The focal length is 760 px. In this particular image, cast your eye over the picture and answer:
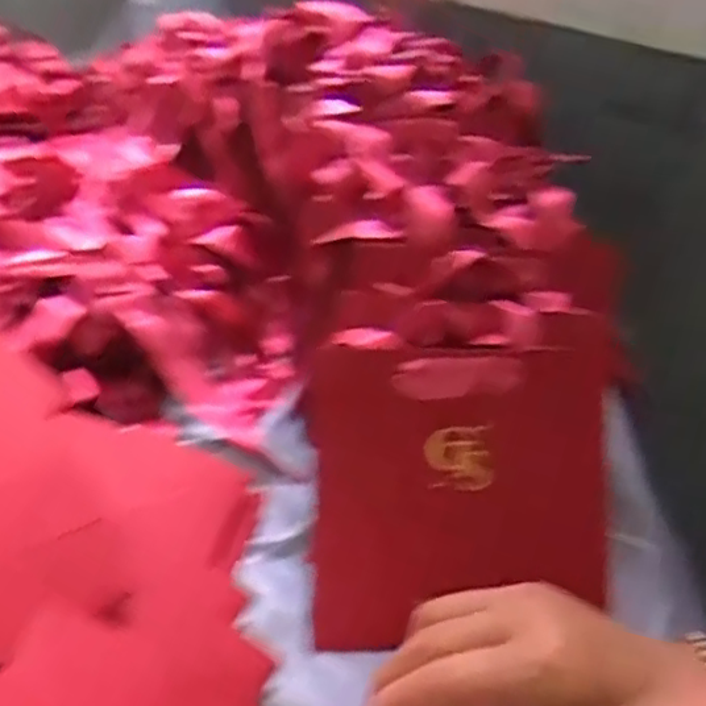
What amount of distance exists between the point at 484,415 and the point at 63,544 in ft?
0.631

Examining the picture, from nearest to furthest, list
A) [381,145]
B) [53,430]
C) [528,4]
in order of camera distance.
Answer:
[53,430] → [381,145] → [528,4]

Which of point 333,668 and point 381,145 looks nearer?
point 333,668

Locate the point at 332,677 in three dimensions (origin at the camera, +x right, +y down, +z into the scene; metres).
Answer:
(-0.009, 0.141, 0.328)

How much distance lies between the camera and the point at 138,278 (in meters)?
0.460

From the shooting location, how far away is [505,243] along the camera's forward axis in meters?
0.416

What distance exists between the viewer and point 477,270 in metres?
0.394

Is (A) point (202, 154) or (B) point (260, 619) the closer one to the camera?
(B) point (260, 619)

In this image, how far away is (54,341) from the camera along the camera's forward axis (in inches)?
17.26

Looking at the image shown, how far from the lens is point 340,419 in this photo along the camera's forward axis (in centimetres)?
36.2

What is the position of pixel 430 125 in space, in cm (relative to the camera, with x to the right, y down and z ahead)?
(5.1, -15.0, 49.7)

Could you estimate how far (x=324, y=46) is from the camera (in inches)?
25.02

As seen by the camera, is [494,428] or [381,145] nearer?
[494,428]

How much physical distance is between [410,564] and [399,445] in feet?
0.199

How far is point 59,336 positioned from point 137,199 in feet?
0.442

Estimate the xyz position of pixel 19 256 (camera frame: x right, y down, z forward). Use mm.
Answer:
(-211, -61, 477)

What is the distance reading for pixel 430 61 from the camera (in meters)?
0.609

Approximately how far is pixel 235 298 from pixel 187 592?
8.76 inches

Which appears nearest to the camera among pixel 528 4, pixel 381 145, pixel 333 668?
pixel 333 668

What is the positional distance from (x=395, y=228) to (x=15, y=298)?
0.770 feet

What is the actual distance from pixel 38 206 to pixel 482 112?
1.031ft

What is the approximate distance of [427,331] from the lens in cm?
37.3

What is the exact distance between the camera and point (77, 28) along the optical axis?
122.1 cm
